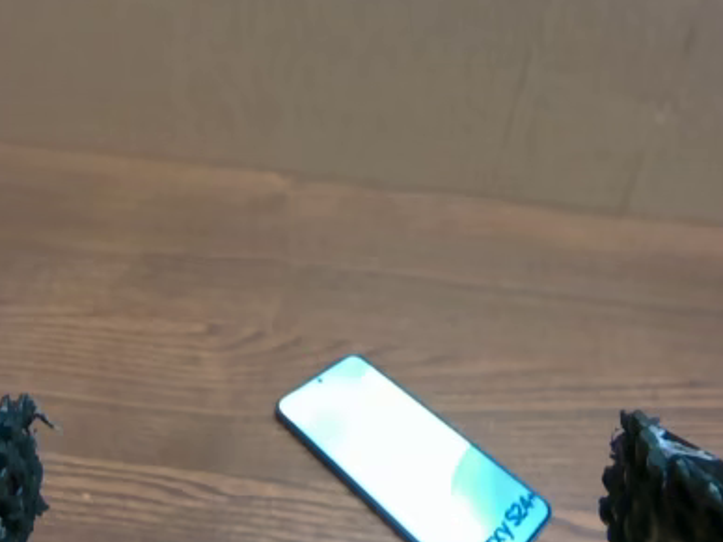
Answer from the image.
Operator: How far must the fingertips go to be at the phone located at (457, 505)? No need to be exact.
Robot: roughly 27 centimeters
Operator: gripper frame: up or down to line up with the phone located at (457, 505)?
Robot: down
